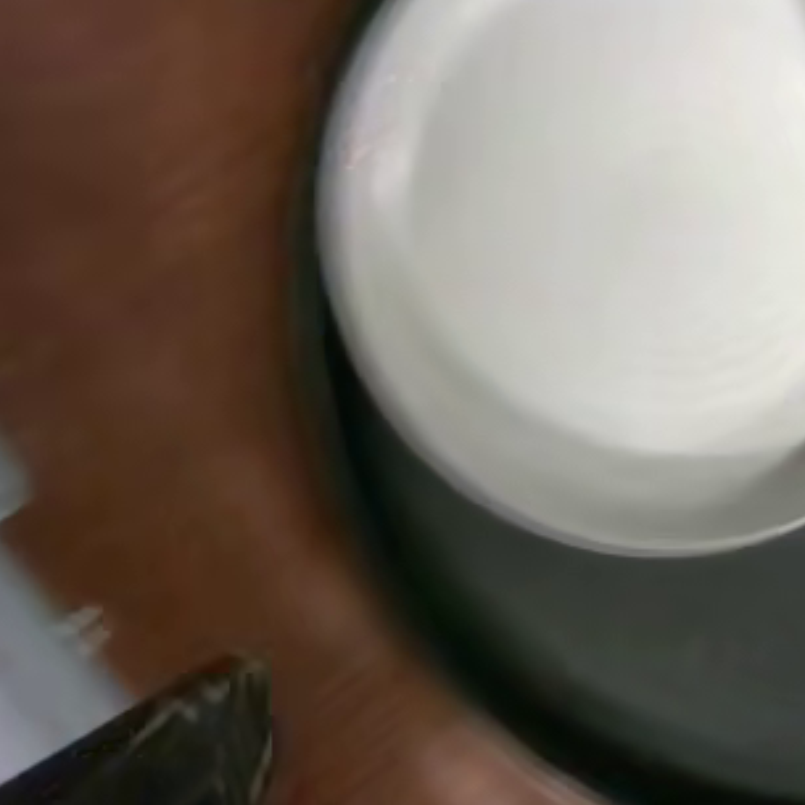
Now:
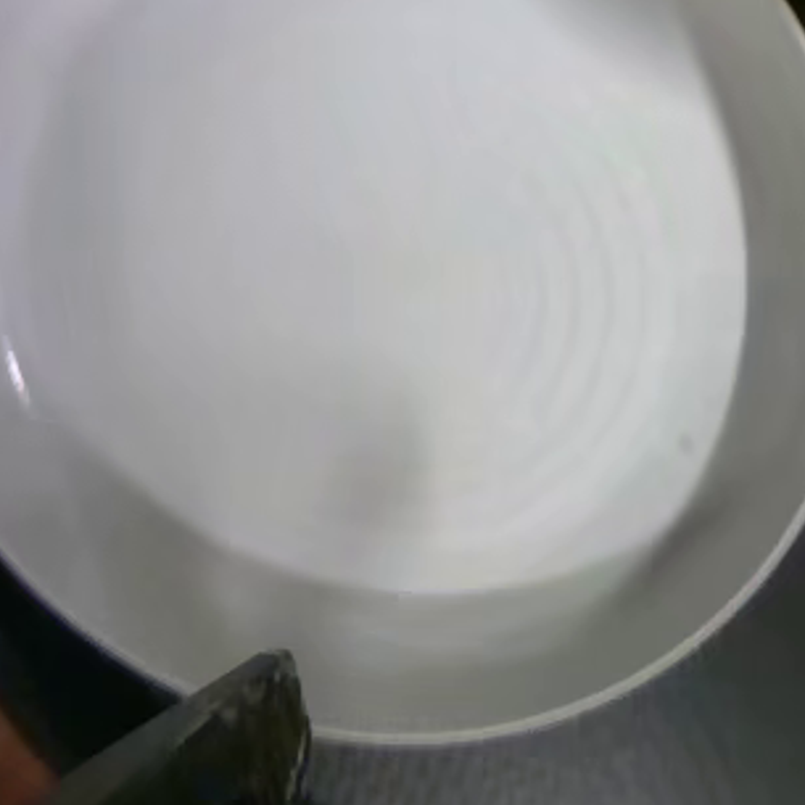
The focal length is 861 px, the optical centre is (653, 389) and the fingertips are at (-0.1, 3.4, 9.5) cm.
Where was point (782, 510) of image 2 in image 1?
out of view
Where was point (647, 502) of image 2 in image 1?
out of view
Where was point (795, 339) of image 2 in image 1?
out of view
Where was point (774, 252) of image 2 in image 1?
out of view
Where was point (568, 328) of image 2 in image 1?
[780, 275]
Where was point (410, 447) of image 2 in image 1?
[650, 337]
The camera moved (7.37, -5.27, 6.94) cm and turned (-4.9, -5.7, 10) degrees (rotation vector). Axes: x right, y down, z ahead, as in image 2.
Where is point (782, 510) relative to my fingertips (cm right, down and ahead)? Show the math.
In image 1: out of view, so can't triangulate
Depth by eye: about 17.7 cm
Right of the camera = (x - centre x) * depth / focal length = (782 - 653) * 17.7 / 861 = 2.7 cm
Down from the camera = (y - centre y) * depth / focal length = (510 - 389) * 17.7 / 861 = 2.5 cm
Offset = (right, down, depth) - fingertips = (2.7, 2.5, 17.7) - (-0.1, 3.4, 9.5) = (2.8, -0.9, 8.2) cm
Between the fingers? no
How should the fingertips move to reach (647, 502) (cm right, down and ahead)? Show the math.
In image 1: out of view, so can't triangulate
Depth by eye: about 19.0 cm
Right of the camera = (x - centre x) * depth / focal length = (647 - 653) * 19.0 / 861 = -0.1 cm
Down from the camera = (y - centre y) * depth / focal length = (502 - 389) * 19.0 / 861 = 2.5 cm
Offset = (right, down, depth) - fingertips = (-0.1, 2.5, 19.0) - (-0.1, 3.4, 9.5) = (0.0, -0.9, 9.5) cm
Between the fingers? no
